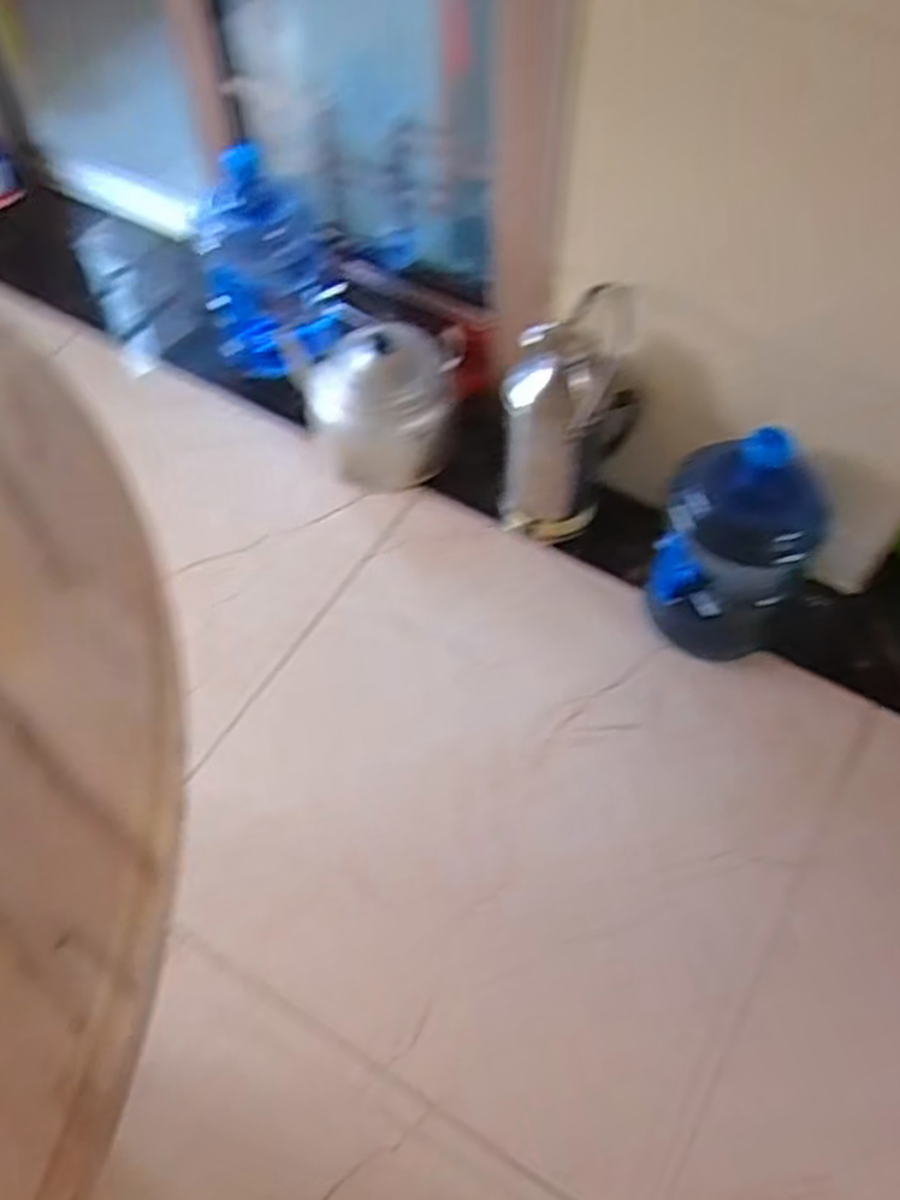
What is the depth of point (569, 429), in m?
1.361
